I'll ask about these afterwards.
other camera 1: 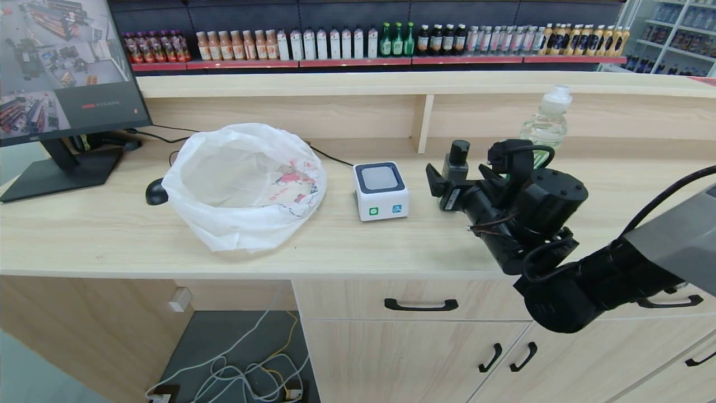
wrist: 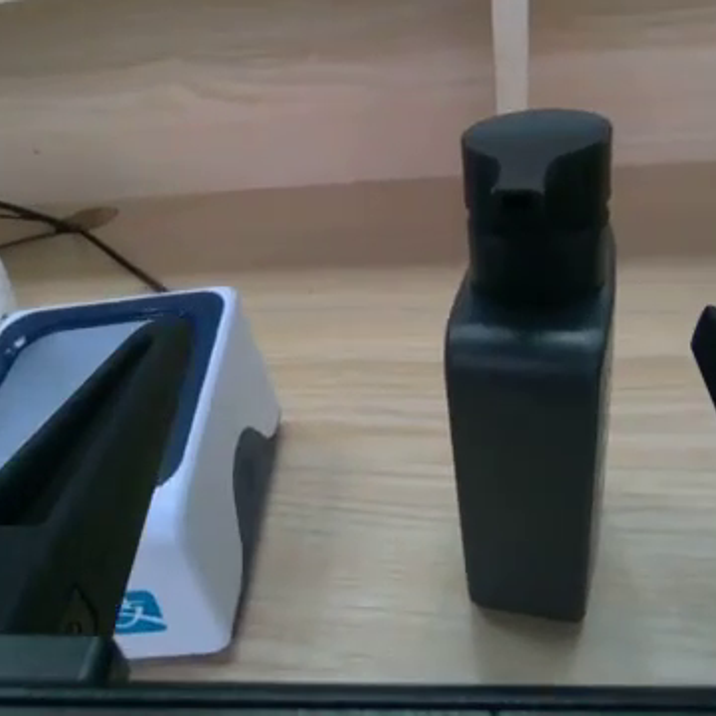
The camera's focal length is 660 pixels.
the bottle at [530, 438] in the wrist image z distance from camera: 6 in
